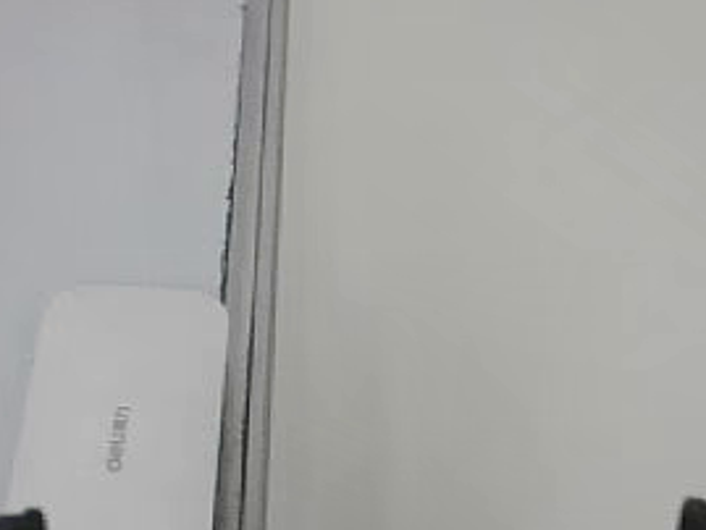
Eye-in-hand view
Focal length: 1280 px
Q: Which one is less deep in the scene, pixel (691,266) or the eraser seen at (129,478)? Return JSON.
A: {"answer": "eraser seen at (129,478)"}
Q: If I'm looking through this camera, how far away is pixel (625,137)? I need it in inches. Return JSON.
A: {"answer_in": 21.3}
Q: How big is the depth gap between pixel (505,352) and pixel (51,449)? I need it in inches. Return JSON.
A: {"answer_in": 3.0}
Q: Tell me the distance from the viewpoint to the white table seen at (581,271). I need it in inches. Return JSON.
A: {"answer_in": 19.5}
